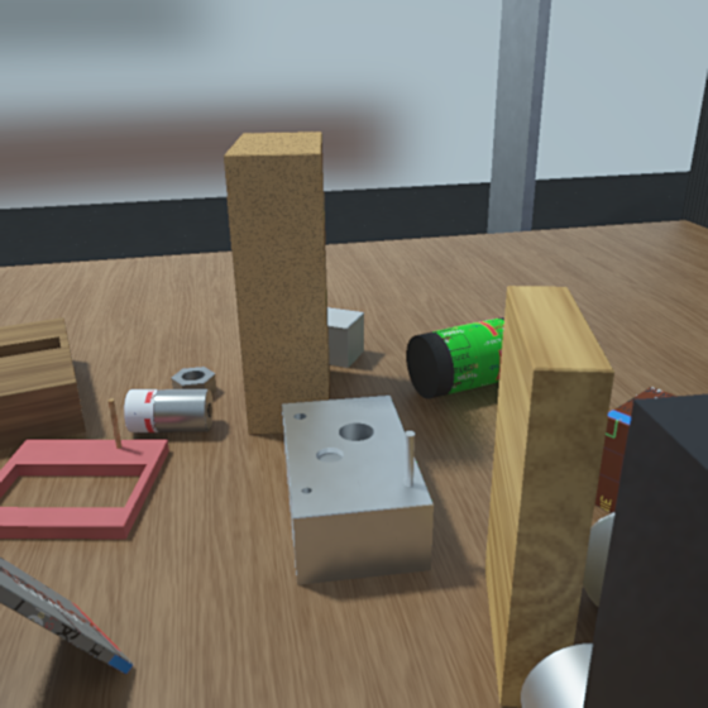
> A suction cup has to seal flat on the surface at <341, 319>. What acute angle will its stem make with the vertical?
0 degrees
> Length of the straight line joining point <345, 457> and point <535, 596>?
16 cm
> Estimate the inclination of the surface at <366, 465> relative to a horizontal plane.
0 degrees
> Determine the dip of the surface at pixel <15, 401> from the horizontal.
90 degrees
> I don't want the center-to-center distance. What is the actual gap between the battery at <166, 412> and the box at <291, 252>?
3 cm
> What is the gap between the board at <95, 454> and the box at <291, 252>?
6 cm
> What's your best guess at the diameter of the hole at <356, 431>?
2 cm
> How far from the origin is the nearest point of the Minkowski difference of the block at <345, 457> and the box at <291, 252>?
3 cm
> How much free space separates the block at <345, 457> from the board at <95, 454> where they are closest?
9 cm
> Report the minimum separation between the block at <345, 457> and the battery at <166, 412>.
7 cm
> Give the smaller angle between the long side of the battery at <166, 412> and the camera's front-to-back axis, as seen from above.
89 degrees
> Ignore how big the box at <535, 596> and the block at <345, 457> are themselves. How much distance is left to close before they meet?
3 cm
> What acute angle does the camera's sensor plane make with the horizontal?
66 degrees
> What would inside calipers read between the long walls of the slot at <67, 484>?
5 cm
